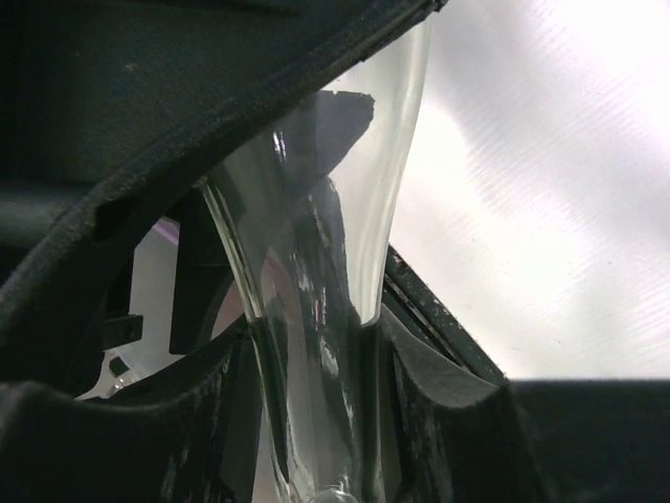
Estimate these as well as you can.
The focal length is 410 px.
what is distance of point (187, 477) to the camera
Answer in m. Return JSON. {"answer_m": 0.062}
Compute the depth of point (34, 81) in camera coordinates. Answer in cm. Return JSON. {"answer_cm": 6.5}
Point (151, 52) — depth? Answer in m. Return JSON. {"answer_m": 0.066}
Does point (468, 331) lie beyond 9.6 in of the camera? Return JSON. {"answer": true}
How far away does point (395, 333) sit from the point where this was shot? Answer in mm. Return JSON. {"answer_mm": 107}
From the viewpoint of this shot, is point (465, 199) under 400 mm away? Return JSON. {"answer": true}
